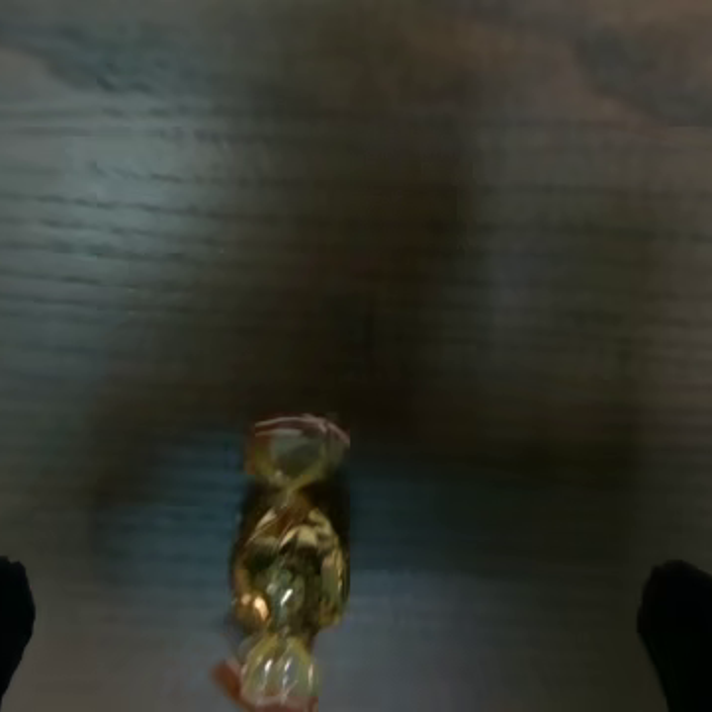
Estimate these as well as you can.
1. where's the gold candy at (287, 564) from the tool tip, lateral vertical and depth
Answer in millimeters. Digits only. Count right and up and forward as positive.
[-10, -7, 6]
